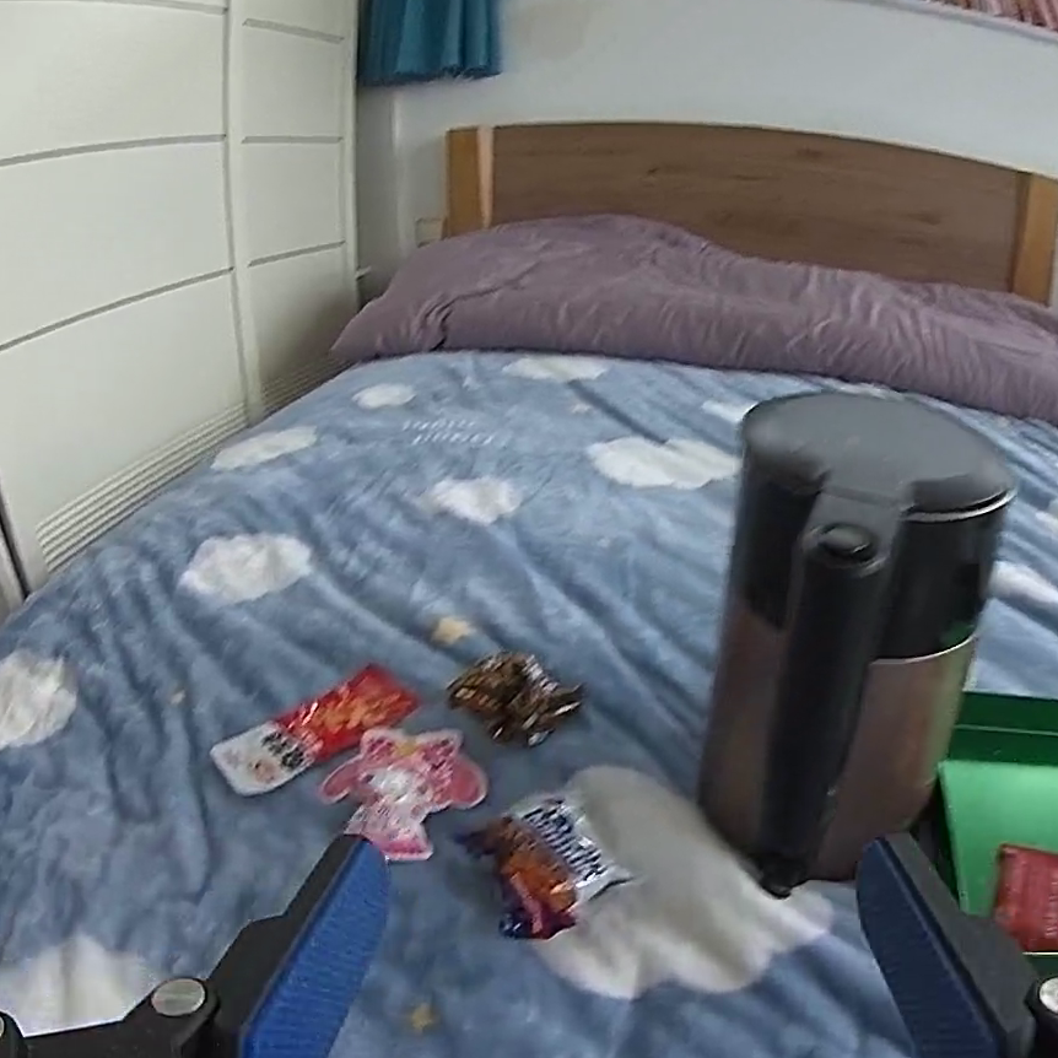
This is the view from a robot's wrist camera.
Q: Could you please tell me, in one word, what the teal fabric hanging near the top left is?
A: Curtain
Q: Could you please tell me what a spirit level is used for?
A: A spirit level is used to check whether a surface is perfectly horizontal or vertical.
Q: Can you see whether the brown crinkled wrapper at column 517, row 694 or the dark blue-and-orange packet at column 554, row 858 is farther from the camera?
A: the brown crinkled wrapper
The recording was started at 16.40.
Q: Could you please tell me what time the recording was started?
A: The recording was started at 16.40.
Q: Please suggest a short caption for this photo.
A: Small items on a cloud-patterned blanket
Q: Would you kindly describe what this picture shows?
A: A gripper reaches over a bed with a blue cloud-patterned cover, where several small colourful packets lie beside a tall dark container with a handle and a green box.
